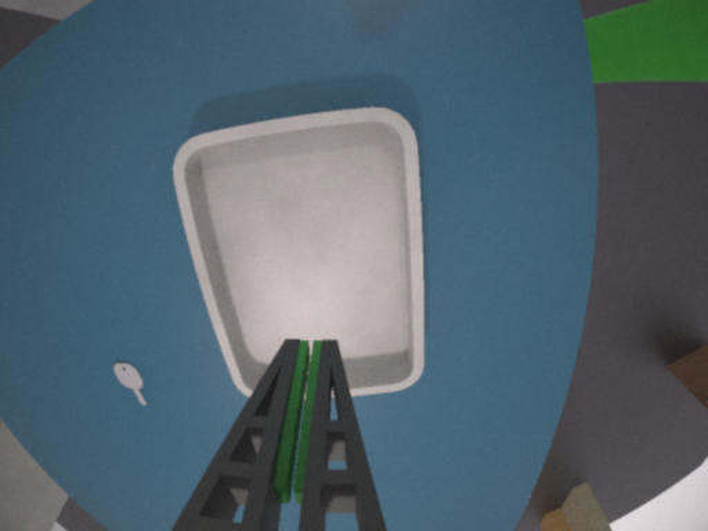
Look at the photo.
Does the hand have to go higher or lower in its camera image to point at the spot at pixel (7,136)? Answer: Up
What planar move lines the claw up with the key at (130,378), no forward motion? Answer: 16.5 centimetres to the left and 12.1 centimetres down
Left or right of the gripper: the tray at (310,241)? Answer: Left
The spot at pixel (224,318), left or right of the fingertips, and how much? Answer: 6.3 centimetres to the left
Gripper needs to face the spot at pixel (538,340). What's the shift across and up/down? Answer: 14.7 centimetres to the right and 9.1 centimetres down
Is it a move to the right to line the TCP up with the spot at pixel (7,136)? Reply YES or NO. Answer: NO
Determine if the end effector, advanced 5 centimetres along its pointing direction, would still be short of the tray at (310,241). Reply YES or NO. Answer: YES
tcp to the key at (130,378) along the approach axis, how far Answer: 9.5 centimetres
